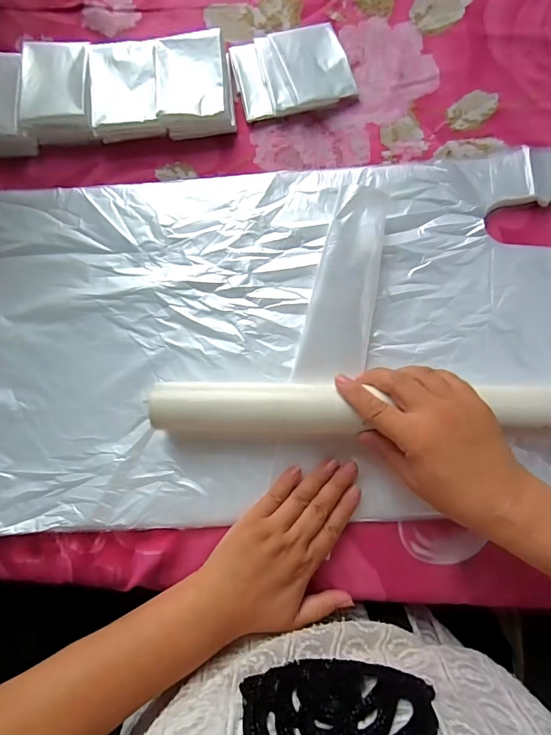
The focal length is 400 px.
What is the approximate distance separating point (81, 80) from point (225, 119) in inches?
5.37

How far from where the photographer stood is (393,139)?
378mm

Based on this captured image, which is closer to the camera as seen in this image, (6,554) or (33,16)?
(6,554)

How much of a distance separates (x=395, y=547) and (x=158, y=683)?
199 millimetres

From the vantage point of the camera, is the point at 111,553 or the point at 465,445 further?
the point at 111,553

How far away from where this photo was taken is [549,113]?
1.210 feet

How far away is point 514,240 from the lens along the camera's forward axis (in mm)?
359

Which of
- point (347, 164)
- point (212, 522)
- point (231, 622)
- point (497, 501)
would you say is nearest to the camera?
point (497, 501)

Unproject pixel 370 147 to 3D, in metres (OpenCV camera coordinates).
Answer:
(0.089, -0.207, 0.378)

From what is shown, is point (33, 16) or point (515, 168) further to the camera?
point (33, 16)

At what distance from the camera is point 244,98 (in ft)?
1.267

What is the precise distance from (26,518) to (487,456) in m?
0.370

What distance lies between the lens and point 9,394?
36.2cm

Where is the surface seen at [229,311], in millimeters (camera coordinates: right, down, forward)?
(-42, -50, 362)

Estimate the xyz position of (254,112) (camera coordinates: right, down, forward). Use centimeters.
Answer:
(-2.0, -24.2, 38.3)

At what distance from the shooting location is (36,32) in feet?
1.349

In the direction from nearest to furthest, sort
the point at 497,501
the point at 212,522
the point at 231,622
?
the point at 497,501, the point at 231,622, the point at 212,522

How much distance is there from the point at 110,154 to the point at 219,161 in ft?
0.354

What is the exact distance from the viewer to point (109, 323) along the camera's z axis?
1.203 feet

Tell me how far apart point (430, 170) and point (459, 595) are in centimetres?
36.6

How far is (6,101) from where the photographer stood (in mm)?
380

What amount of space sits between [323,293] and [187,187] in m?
0.167

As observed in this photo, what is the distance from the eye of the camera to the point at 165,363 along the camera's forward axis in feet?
1.180
